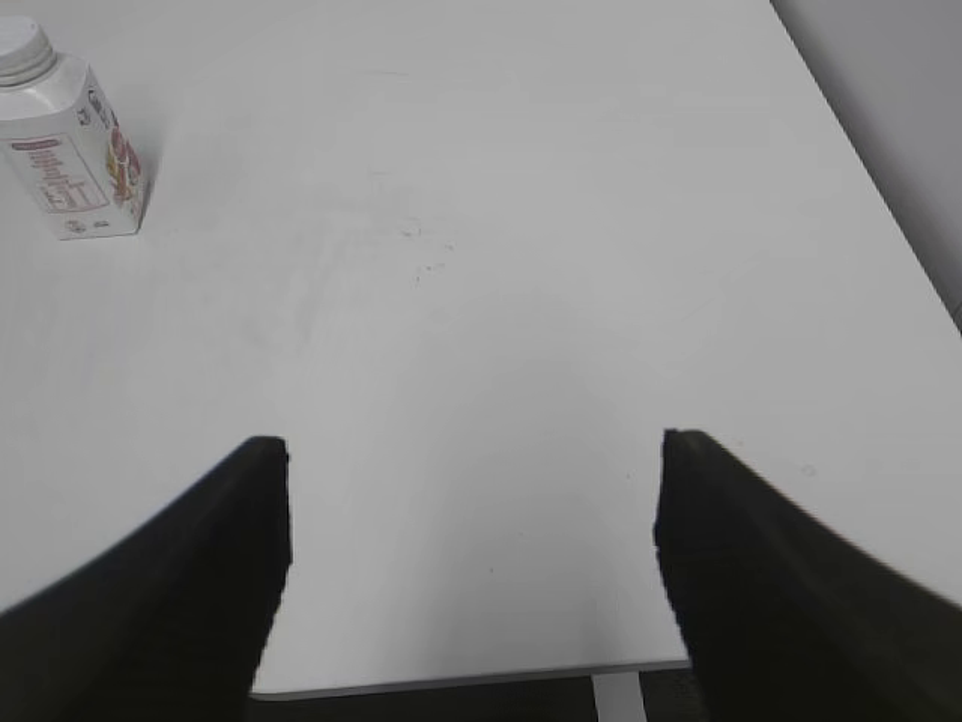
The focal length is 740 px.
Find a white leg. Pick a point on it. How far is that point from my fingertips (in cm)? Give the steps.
Where the fingertips would meet: pixel (477, 488), depth ≈ 12.1 cm
White leg: pixel (617, 700), depth ≈ 32.8 cm
Ahead = object depth − fingertip depth = 32.8 − 12.1 = 20.7 cm
Right of the fingertips ≈ 6.0 cm
Down from the fingertips ≈ 13.6 cm
Distance = √(ahead² + right² + down²) = √(20.7² + 6.0² + 13.6²) = 25.5 cm
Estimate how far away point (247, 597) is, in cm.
10.0
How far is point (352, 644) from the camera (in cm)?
32.4
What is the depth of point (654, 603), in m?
0.33
